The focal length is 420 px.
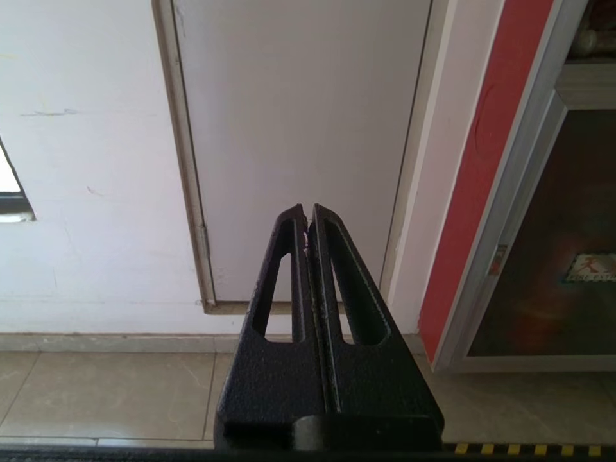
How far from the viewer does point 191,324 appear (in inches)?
53.37

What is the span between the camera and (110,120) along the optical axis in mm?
923

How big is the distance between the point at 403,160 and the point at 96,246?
0.873 m

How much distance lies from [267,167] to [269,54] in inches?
10.67

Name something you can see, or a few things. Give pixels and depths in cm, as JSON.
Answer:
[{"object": "white panel", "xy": [301, 129], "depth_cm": 99.3}]

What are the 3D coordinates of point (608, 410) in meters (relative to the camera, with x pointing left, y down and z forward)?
(-0.874, 0.526, 1.284)

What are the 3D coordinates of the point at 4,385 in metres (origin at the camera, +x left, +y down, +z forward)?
(1.014, 0.517, 1.287)

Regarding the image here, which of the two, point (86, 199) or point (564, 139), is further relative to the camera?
point (86, 199)

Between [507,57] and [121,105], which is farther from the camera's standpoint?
[121,105]

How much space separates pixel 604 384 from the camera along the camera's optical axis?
134.8cm

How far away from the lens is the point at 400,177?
108.6cm

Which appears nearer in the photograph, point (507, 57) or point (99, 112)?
point (507, 57)

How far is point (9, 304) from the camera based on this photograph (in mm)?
1278

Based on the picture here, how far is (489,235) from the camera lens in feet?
3.000

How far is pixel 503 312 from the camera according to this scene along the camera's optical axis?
1.072 metres

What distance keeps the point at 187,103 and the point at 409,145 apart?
1.754 feet

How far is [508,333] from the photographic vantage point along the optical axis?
1121 mm

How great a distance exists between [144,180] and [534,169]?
862 millimetres
